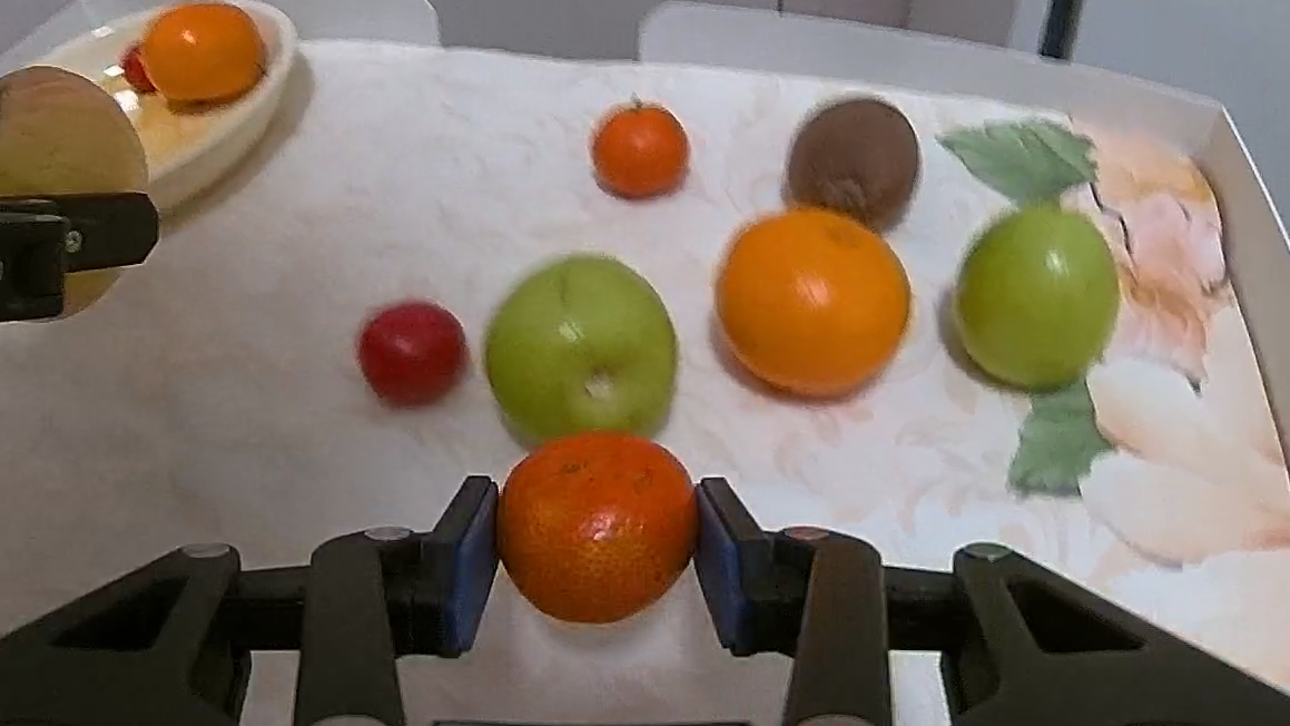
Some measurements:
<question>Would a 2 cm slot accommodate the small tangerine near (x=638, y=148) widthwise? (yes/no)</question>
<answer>no</answer>
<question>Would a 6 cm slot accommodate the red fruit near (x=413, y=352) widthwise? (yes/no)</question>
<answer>yes</answer>
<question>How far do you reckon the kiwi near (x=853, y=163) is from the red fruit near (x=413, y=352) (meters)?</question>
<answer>Roughly 0.159 m.</answer>
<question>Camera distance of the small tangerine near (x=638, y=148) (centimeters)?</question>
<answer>Around 29.7 cm.</answer>
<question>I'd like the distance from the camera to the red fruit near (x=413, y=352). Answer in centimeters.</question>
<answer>Maybe 23.5 cm.</answer>
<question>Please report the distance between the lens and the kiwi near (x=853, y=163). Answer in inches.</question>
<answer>Maybe 10.7 in.</answer>
